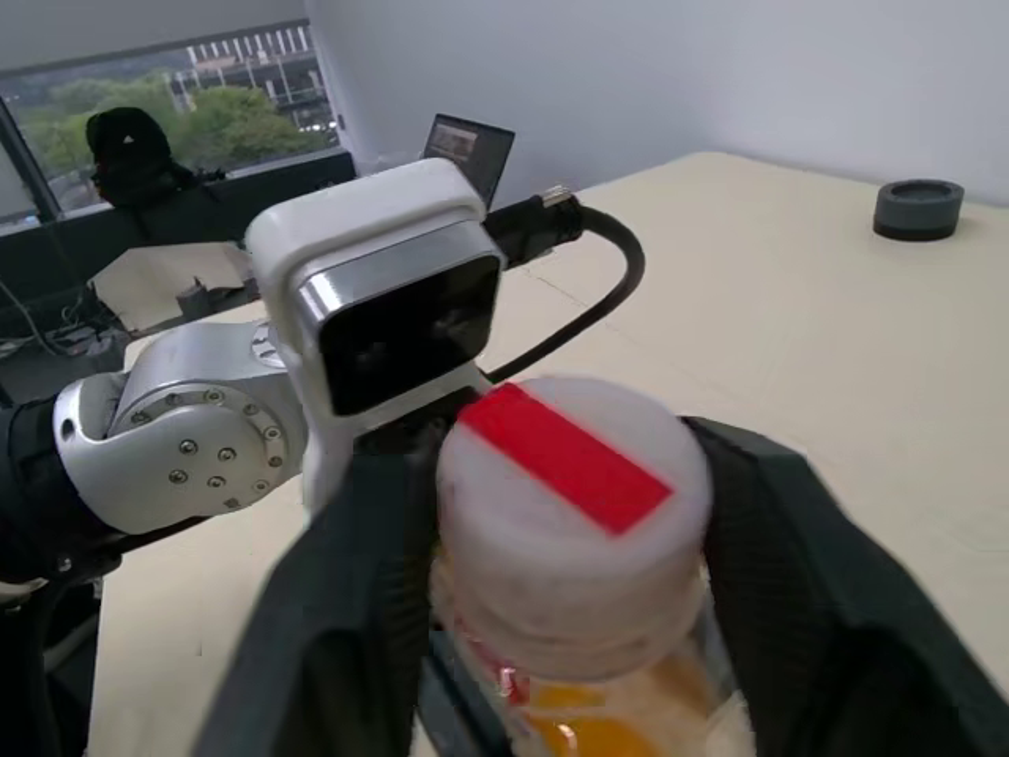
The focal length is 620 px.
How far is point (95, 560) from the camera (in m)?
0.225
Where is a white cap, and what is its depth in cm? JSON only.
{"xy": [560, 491], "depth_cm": 8.5}
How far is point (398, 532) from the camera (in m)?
0.068
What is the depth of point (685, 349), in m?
0.461
